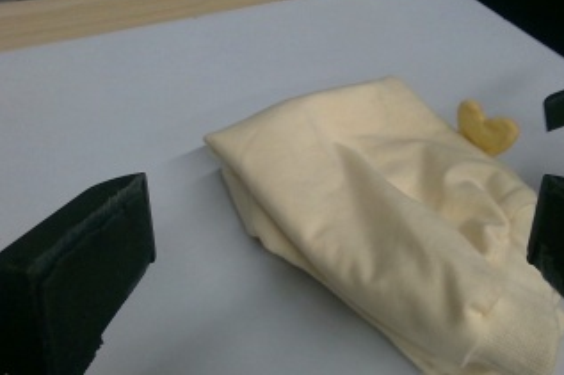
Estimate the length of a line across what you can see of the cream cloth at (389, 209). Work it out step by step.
True span ≈ 18.4 cm
Endpoints: (267, 110), (557, 346)
Span in pixels = √((557 − 267)² + (346 − 110)²) = 374 px
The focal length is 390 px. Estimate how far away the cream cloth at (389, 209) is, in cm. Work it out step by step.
Distance = focal length × true span / span in pixels = 390 × 18.4 / 374 = 19.2 cm
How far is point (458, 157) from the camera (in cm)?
23.5
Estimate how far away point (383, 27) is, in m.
0.427
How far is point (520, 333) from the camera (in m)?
0.149
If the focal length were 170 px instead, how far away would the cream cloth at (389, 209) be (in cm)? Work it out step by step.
Distance = focal length × true span / span in pixels = 170 × 18.4 / 374 = 8.4 cm
